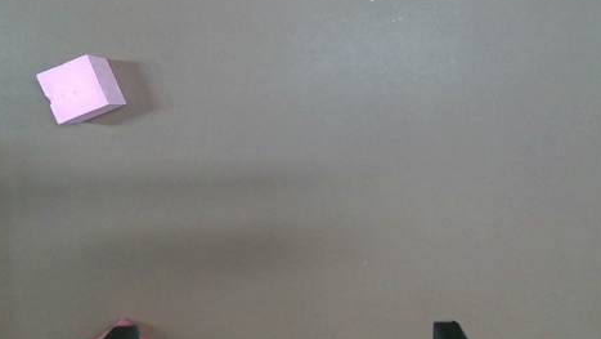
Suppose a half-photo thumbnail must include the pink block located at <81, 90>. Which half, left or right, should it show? Left.
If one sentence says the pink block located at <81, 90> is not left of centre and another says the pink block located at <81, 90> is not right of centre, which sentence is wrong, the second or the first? The first.
